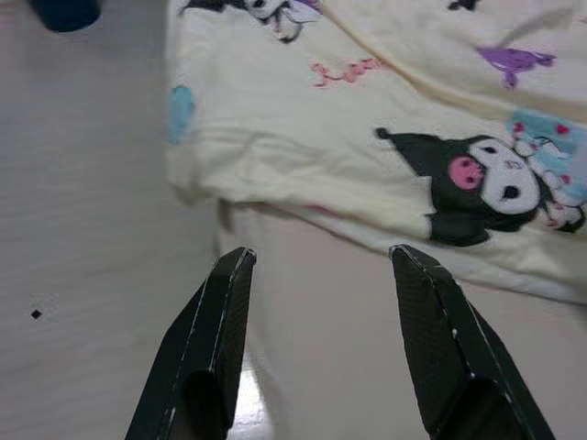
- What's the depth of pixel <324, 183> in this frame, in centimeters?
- About 45.4 centimeters.
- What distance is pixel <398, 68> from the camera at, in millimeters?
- About 533 millimeters.
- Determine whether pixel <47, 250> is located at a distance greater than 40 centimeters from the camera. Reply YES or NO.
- YES.
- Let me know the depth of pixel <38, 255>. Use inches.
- About 36.4 inches.
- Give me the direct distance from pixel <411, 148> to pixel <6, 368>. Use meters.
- About 0.958 meters.
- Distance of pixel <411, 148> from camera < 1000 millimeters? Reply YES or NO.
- YES.
